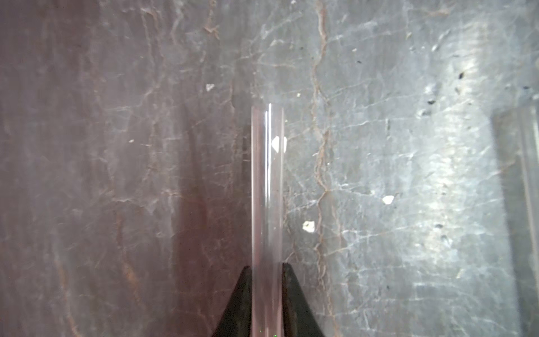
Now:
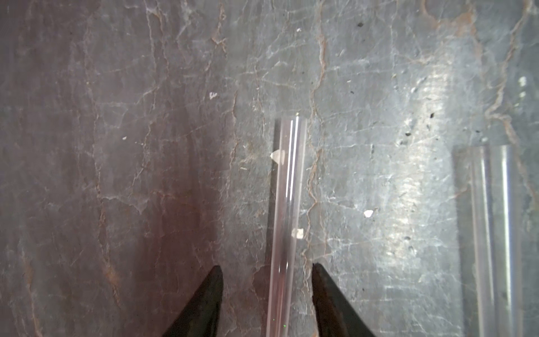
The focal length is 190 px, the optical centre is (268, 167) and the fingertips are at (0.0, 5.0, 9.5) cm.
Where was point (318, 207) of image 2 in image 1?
[329, 197]
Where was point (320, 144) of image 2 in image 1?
[327, 125]
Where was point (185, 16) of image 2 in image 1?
[177, 10]
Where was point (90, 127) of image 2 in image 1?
[101, 133]
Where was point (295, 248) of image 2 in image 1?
[307, 243]
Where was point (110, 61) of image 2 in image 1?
[113, 66]
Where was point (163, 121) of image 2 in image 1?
[164, 120]
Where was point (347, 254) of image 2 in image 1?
[367, 248]
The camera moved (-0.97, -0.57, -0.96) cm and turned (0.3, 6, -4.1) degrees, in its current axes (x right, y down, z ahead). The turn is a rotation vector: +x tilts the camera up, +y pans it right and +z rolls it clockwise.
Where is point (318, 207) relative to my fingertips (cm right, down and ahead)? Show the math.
In image 1: (329, 197)
Lens distortion: small
Without the rotation = (329, 197) rotated by (-0.3, -6, 4.1) degrees = (306, 201)
Disparity in x = 306 - 318 = -12 px
Pixels from centre = 306 - 268 = 38 px
Depth = (focal length · move right - pixels from centre · move ahead) / disparity = (190 · (-0.97) - 38 · (-0.96)) / (-12) = (-184.3 - (-36.48)) / (-12) = -147.82 / (-12) = 12.3 cm
Right of the camera ≈ 3.2 cm
Down from the camera ≈ 2.4 cm
Offset = (right, down, depth) - fingertips = (3.2, 2.4, 12.3) - (0.0, 5.0, 9.5) = (3.2, -2.6, 2.8) cm
Between the fingers? no
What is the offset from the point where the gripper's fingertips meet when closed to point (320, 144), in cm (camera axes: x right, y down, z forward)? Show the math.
In image 1: (327, 125)
Lens distortion: small
Without the rotation = (327, 125) rotated by (-0.3, -6, 4.1) degrees = (308, 131)
Disparity in y = 131 - 144 = -13 px
Pixels from centre = 131 - 167 = -36 px
Depth = (focal length · move down - pixels from centre · move ahead) / disparity = (190 · (-0.57) - (-36) · (-0.96)) / (-13) = (-108.3 - 34.56) / (-13) = -142.86 / (-13) = 11.0 cm
Right of the camera = (x - centre x) · depth / focal length = (320 - 268) · 11.0 / 190 = 3.0 cm
Down from the camera = (y - centre y) · depth / focal length = (144 - 167) · 11.0 / 190 = -1.3 cm
Offset = (right, down, depth) - fingertips = (3.0, -1.3, 11.0) - (0.0, 5.0, 9.5) = (3.0, -6.3, 1.5) cm
Between the fingers? no
